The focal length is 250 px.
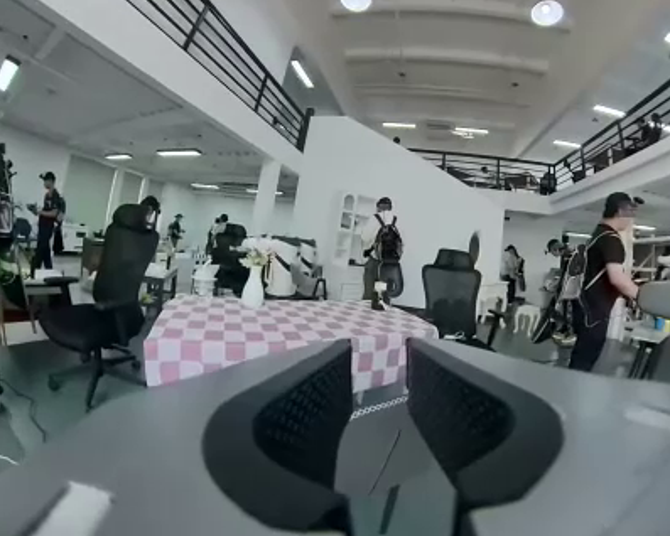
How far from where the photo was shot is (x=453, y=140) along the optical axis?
5.740 metres

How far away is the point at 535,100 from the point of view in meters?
4.312

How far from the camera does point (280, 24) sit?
10.396 feet

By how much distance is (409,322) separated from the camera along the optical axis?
124.4cm

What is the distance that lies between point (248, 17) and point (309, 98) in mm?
2638

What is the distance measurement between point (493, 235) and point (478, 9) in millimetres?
4451

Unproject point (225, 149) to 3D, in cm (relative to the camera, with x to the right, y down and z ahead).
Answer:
(-204.9, -206.0, 418.5)

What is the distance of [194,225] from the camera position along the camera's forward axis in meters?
5.969

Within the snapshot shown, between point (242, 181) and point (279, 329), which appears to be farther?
point (242, 181)

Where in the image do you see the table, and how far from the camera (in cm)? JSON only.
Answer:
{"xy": [253, 332], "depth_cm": 94.4}

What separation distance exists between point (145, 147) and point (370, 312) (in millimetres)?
5600

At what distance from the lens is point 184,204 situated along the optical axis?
5.934 meters

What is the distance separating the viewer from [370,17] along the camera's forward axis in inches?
145.40

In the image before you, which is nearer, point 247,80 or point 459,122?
point 247,80

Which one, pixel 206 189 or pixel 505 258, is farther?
pixel 206 189

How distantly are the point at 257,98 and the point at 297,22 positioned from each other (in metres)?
1.876

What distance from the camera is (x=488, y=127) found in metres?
5.361

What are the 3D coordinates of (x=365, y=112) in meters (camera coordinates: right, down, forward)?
(0.738, -4.312, 6.154)
